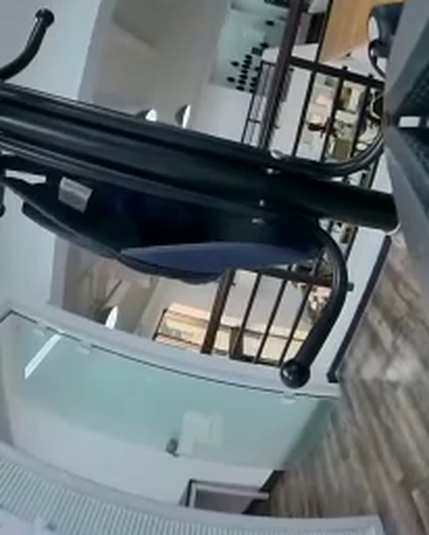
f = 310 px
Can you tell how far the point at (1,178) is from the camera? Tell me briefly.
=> 0.8 feet or so.
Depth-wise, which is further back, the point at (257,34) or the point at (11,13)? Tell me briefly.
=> I think the point at (257,34).
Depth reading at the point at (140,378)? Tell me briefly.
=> Somewhere near 7.1 feet.
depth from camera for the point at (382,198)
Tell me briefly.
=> About 0.8 feet from the camera.
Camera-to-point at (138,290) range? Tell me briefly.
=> Roughly 14.0 feet from the viewpoint.
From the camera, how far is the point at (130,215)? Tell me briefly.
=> Approximately 0.8 feet.
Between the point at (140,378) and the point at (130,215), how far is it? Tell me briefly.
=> roughly 6.9 feet
